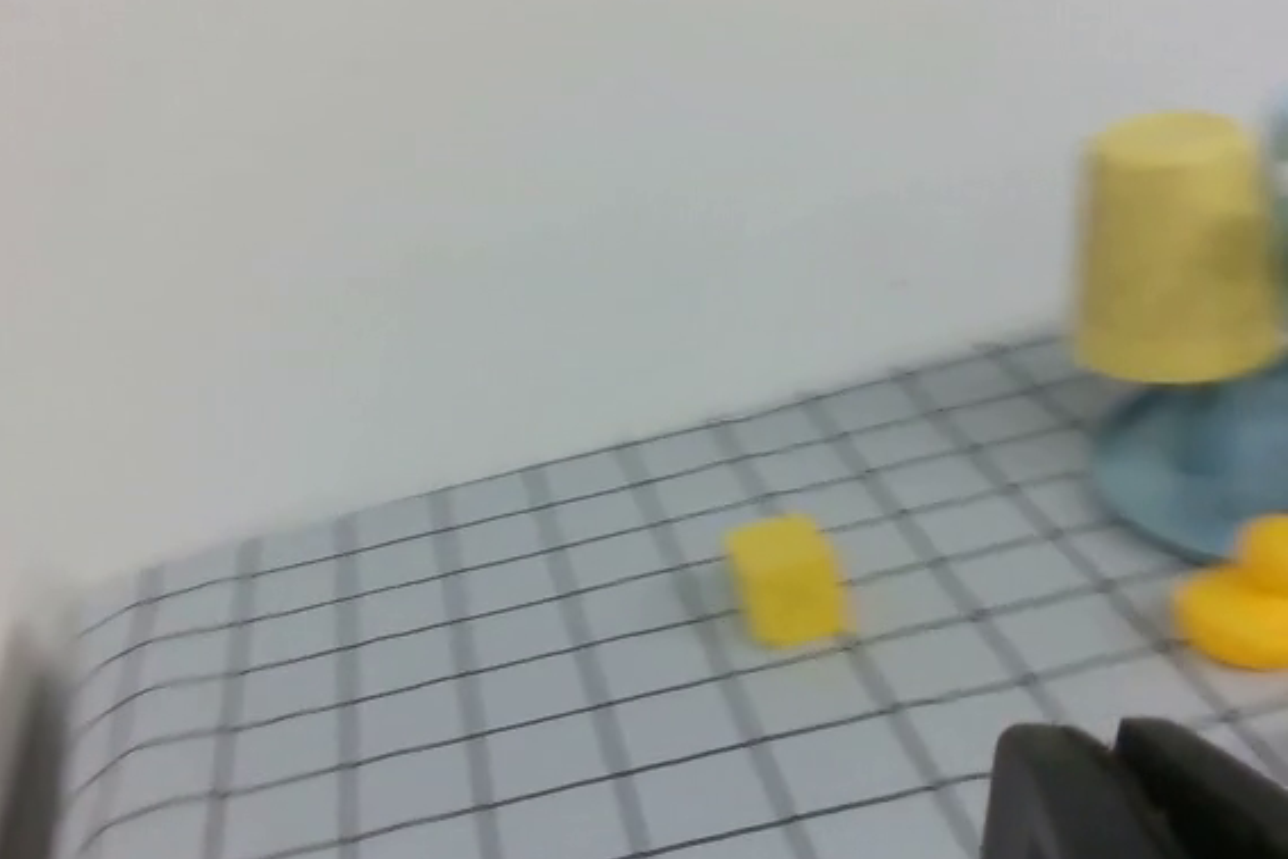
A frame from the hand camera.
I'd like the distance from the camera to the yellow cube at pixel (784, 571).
Depth: 50.4 cm.
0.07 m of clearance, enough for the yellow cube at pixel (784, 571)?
Yes.
